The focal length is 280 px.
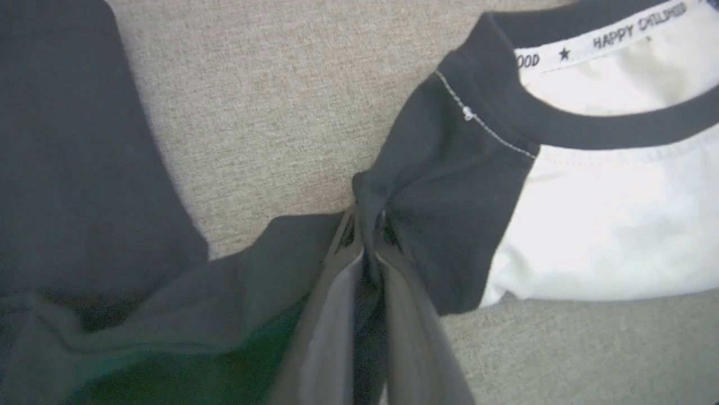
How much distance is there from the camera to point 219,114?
0.363ft

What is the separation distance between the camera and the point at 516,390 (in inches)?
4.34

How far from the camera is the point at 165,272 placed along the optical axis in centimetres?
10.3

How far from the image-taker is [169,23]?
4.56 inches

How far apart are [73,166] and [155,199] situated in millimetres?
32

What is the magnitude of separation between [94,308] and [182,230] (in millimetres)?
42

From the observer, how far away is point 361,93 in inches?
4.65

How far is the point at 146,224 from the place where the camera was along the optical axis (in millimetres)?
102

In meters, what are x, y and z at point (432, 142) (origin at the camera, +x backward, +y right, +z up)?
(-0.114, 0.031, 0.021)

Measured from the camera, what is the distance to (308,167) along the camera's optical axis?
0.363 feet

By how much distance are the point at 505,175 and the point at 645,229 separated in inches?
2.71

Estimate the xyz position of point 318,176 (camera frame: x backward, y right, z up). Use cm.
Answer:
(-11.1, -1.6, 0.7)

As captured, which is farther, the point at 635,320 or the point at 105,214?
the point at 635,320

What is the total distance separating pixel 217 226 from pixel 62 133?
0.223 feet

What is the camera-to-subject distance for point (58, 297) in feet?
0.307

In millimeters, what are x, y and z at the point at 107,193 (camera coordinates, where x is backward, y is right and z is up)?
(-100, -95, 0)

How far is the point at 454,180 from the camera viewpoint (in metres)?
0.113

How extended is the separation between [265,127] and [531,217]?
0.382 ft
